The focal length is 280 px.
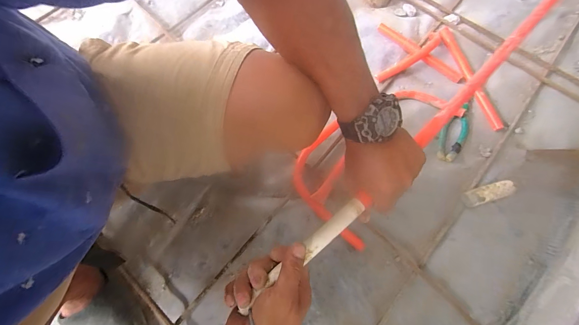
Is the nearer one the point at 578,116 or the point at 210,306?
the point at 210,306

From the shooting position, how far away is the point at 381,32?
779 millimetres

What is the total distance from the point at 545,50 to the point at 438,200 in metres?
0.57

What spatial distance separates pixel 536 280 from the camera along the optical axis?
540 millimetres

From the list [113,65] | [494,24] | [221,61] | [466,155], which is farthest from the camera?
[494,24]

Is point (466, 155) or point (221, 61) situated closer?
point (221, 61)

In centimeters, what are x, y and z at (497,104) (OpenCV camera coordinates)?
(51.2, -14.2, 69.6)

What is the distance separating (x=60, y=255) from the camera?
27.3cm

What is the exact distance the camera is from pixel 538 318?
508mm

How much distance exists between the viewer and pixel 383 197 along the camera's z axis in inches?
13.74

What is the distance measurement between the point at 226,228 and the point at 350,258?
0.27m

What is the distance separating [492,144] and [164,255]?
0.77 metres

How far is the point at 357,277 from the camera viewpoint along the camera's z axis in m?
0.57

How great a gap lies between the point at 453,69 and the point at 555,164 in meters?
0.32

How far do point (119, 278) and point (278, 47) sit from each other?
1.665ft

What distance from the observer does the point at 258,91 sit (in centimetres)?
29.4

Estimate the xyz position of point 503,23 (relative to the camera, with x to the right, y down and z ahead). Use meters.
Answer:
(0.605, -0.393, 0.801)

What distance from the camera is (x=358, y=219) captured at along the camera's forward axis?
0.40 m

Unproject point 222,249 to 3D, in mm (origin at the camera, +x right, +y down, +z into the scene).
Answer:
(-142, 182, 596)

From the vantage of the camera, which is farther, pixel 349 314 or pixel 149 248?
pixel 149 248

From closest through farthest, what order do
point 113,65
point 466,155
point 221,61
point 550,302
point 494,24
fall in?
point 221,61 < point 113,65 < point 550,302 < point 466,155 < point 494,24

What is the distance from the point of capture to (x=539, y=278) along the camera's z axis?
1.768 ft

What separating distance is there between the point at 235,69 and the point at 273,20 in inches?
2.72
